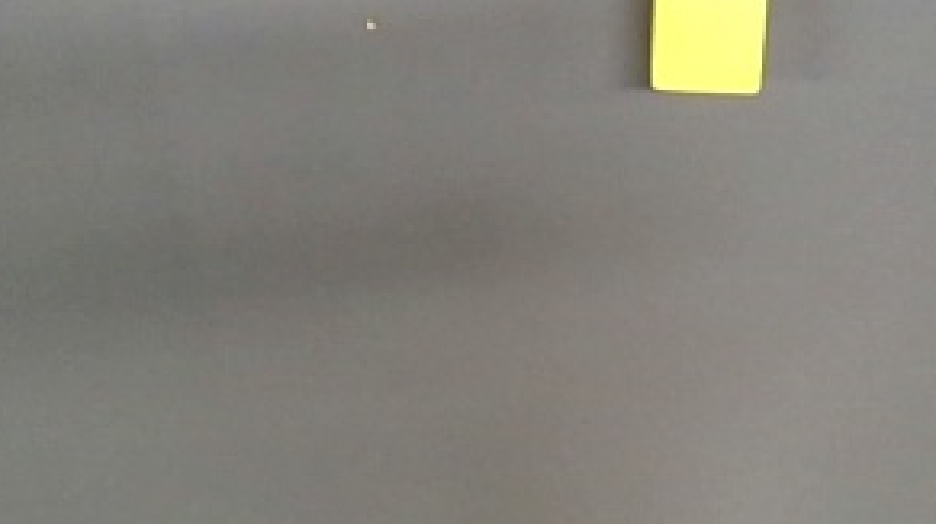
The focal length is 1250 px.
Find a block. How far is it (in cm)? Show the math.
Location: (706, 11)
Edges: (654, 30), (763, 36)
Apparent span = √((763 − 654)² + (36 − 30)²) = 109 px
True span ≈ 4.9 cm
Depth = focal length × true span / apparent span = 1250 × 4.9 / 109 = 56.2 cm
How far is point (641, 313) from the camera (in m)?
0.64
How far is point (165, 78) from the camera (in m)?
0.61
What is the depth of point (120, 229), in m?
0.63
